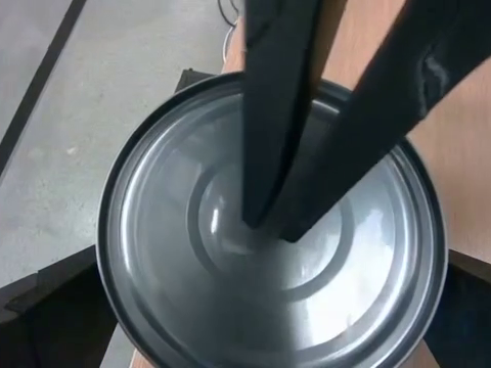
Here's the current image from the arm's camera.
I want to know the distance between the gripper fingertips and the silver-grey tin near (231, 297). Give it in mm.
30 mm.
